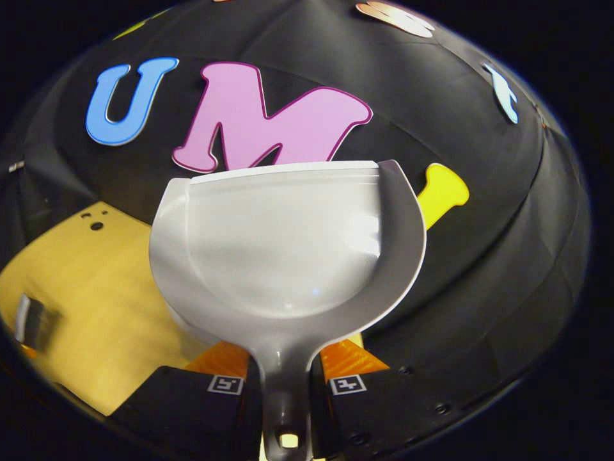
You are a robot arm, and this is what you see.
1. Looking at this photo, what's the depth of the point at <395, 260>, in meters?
0.129 meters.
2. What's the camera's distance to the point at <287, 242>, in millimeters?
149 millimeters.
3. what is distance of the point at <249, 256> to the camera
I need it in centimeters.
14.5 centimeters.
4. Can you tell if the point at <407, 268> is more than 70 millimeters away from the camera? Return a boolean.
True
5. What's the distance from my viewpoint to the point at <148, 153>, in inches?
13.7 inches.
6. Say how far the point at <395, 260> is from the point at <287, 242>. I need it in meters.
0.079 meters.
